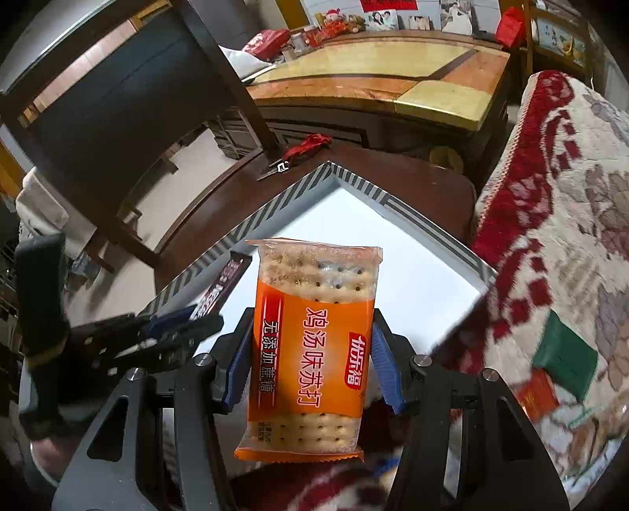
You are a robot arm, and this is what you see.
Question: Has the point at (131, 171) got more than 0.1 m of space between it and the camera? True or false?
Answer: True

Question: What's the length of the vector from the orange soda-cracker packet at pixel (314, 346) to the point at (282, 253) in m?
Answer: It comes to 0.042 m.

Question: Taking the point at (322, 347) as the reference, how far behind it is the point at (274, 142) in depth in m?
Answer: 0.333 m.

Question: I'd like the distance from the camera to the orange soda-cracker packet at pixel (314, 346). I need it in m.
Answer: I'd estimate 0.097 m.

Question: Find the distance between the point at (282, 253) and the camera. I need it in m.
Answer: Somewhere near 0.105 m.

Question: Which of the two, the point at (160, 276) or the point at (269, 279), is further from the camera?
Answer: Farther: the point at (160, 276)

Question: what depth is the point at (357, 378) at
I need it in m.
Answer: It's roughly 0.096 m from the lens.

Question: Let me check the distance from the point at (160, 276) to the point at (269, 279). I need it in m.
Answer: About 0.336 m.

